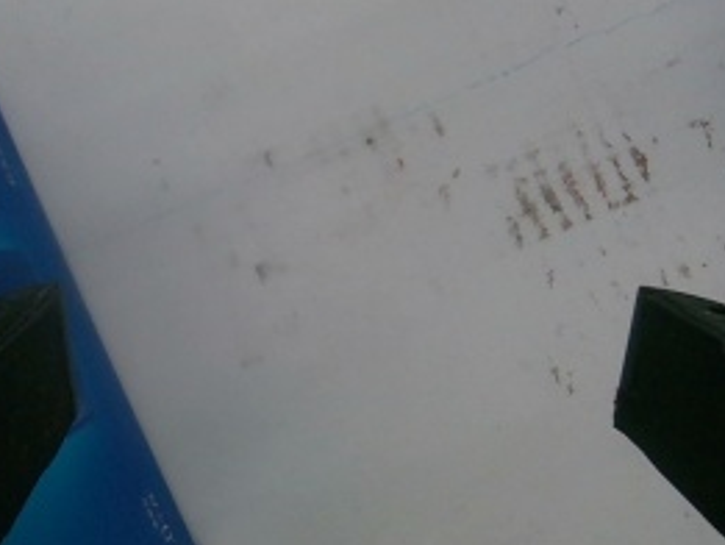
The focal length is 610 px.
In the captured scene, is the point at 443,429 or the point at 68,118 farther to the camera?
the point at 443,429

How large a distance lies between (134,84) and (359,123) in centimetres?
10.3

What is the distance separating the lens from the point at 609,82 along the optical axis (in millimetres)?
291

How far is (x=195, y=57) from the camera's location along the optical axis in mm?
263

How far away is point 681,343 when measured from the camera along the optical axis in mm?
89

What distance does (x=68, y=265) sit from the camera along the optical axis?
0.841 feet

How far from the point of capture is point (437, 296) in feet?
0.930

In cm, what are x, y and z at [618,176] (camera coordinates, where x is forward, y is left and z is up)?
(29.4, -11.6, 4.4)

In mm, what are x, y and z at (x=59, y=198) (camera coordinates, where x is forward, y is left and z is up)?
(256, 137, 33)

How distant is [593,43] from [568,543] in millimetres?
233

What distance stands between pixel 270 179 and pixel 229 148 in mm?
23

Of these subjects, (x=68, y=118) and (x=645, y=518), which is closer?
(x=68, y=118)

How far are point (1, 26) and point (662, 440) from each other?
0.291 m

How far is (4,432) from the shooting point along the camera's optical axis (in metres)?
0.071

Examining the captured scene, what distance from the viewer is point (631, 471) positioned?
0.301m

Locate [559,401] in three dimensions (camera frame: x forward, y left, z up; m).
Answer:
(0.294, -0.090, -0.060)

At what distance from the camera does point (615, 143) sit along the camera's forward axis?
293 millimetres

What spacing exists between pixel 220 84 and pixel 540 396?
20.5cm

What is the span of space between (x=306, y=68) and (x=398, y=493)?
0.655 ft

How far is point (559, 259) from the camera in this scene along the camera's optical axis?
0.956ft

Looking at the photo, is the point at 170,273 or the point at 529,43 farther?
the point at 529,43
